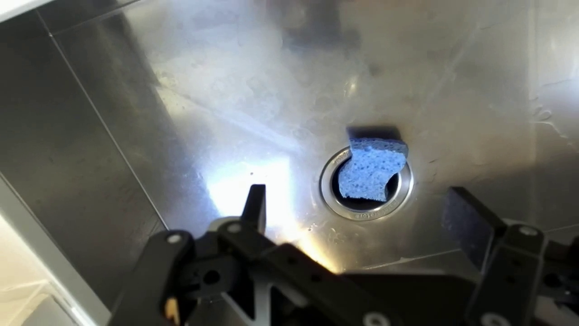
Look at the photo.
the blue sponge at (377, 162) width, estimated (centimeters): 7
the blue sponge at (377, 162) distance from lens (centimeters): 40
